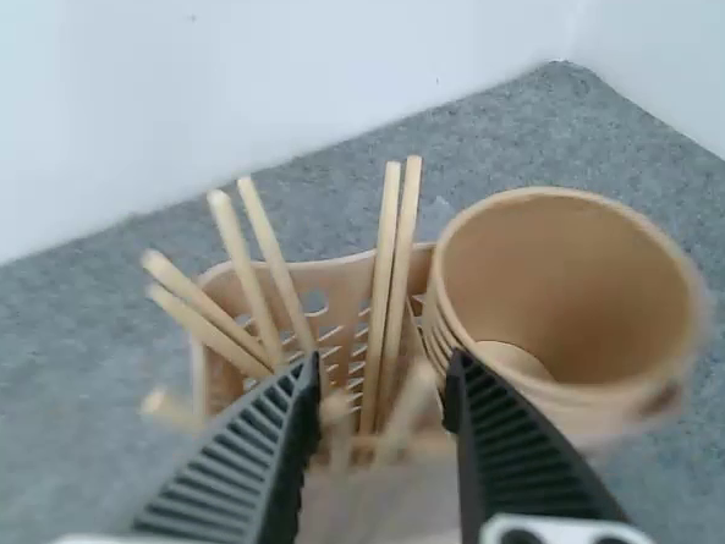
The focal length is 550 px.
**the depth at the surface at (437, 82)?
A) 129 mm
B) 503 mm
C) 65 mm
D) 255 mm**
B)

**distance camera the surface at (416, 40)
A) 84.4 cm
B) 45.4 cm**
B)

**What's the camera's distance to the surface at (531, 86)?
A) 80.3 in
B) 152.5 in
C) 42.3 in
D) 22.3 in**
D)

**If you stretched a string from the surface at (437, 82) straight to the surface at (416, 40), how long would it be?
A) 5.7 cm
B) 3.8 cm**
A)

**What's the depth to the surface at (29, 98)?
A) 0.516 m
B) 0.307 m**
B)

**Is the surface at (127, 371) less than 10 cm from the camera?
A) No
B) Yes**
A)

